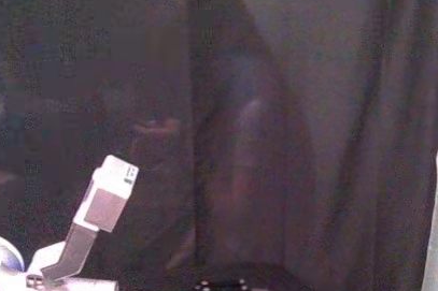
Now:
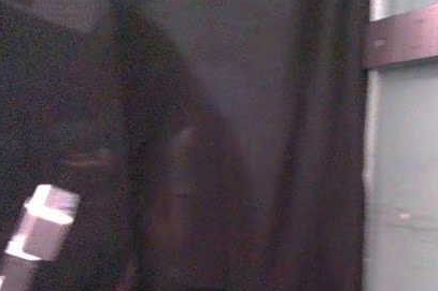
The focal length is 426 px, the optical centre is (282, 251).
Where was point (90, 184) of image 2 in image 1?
[157, 152]
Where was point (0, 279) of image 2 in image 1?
[64, 246]
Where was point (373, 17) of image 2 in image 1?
out of view
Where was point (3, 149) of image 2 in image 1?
[78, 114]
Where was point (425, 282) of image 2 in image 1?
out of view
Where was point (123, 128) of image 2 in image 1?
[191, 97]
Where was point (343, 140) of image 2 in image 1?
[417, 119]
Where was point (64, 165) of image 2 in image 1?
[132, 133]
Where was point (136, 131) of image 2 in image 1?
[203, 101]
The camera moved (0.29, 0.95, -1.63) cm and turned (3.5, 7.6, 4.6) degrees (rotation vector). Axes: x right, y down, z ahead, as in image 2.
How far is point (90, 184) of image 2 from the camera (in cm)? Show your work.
In image 1: (157, 152)
Lens distortion: small
Without the rotation = (157, 152) rotated by (-3.5, -7.6, -4.6) degrees = (88, 188)
Parallax in y = 188 - 184 = 4 px, too small to triangulate
Depth ≈ 76.4 cm
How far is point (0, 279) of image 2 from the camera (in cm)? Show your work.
In image 1: (64, 246)
Lens distortion: small
Without the rotation = (64, 246) rotated by (-3.5, -7.6, -4.6) degrees = (-12, 294)
Parallax in y = 294 - 279 = 15 px
Pixels from centre = 294 - 251 = 43 px
Depth = (focal length * move down - pixels from centre * move ahead) / parallax = (426 * 0.95 - 43 * (-1.63)) / 15 = (404.7 - (-70.09)) / 15 = 474.79 / 15 = 31.7 cm
